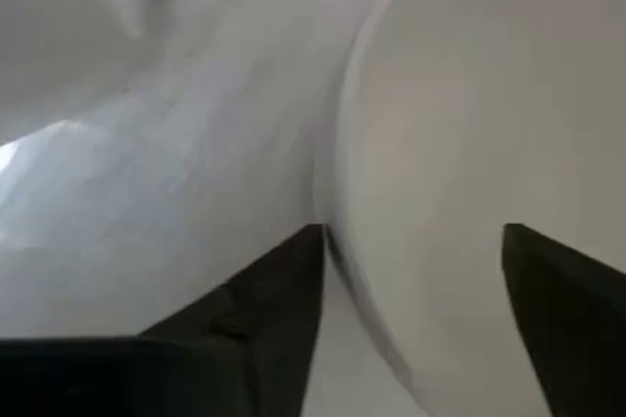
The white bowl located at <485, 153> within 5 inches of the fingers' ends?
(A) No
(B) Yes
(B) Yes
